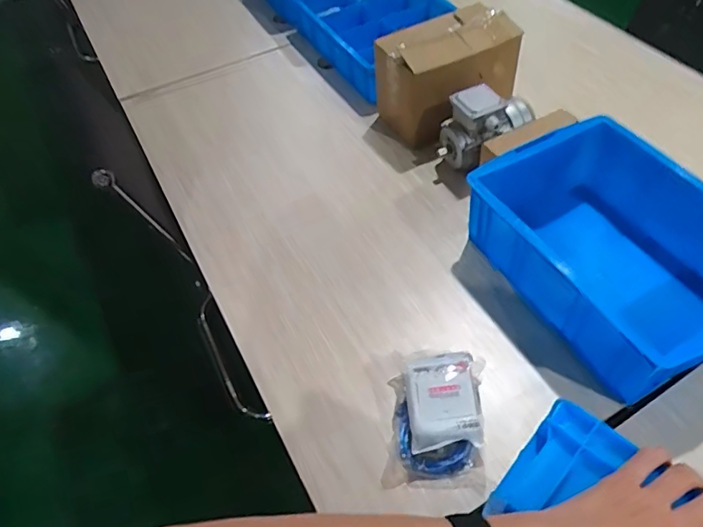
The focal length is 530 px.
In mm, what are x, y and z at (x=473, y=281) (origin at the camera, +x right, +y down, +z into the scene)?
(217, 31, 916)

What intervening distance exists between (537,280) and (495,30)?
1.917 feet

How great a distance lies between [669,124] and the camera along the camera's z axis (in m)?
1.23

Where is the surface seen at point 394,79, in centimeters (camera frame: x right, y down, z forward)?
(10.0, -41.7, 118.6)

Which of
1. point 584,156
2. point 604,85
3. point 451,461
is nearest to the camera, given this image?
point 451,461

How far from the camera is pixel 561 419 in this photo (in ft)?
1.34

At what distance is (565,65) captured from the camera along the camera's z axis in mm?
1264

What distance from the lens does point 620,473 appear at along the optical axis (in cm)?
36.6

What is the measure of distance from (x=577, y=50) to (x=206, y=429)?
1791 mm

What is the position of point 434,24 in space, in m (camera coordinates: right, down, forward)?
(0.182, -0.516, 1.127)

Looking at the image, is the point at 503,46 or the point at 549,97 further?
the point at 549,97

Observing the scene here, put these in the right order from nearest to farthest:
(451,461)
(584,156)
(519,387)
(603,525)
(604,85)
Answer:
(603,525) → (451,461) → (519,387) → (584,156) → (604,85)

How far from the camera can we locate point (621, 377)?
71.5 centimetres

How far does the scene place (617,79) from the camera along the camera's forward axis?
4.053ft

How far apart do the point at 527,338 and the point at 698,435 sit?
0.27 metres

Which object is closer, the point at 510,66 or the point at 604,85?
the point at 510,66

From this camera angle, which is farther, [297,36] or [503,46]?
[297,36]

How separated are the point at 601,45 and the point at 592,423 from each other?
44.22 inches

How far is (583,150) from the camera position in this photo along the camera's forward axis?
91.2 centimetres

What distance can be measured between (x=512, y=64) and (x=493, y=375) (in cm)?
70.6

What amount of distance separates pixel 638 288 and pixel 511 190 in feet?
0.89

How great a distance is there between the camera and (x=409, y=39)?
43.39 inches

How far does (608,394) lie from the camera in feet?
2.42
